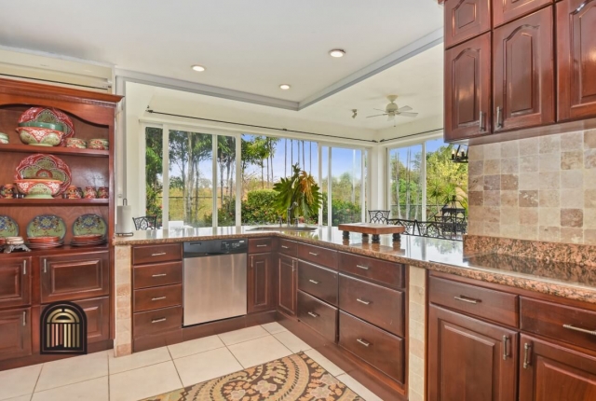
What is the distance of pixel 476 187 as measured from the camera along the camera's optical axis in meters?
2.18

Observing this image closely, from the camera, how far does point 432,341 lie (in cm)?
170

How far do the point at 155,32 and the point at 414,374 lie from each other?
3.24 meters

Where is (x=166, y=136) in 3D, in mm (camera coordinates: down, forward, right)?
(-1014, 5129, -2096)

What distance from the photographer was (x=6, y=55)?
3012 millimetres

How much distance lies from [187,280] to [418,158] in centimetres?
550

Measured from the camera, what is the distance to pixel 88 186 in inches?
119

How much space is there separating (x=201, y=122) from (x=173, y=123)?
43cm

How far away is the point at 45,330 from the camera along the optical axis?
2535 mm

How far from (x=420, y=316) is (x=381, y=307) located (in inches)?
11.5

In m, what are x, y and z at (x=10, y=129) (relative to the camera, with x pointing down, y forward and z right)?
(-0.61, 2.77, -2.47)

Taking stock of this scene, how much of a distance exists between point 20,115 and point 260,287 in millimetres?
2632

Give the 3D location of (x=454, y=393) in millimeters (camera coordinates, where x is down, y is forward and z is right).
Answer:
(951, 1596, 776)

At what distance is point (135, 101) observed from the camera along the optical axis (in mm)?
4371

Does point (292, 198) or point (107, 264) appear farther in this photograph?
point (292, 198)

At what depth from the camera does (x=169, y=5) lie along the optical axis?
7.90 ft

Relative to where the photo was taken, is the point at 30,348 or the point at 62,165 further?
the point at 62,165

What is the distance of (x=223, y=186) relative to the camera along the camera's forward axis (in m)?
5.57

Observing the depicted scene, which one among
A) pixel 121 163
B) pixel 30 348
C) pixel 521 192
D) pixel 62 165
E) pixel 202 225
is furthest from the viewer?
pixel 202 225

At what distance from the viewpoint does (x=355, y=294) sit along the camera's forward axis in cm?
223

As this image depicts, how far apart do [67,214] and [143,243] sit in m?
0.88

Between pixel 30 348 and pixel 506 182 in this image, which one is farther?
pixel 30 348

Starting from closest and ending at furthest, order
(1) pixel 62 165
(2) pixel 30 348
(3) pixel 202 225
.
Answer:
(2) pixel 30 348
(1) pixel 62 165
(3) pixel 202 225
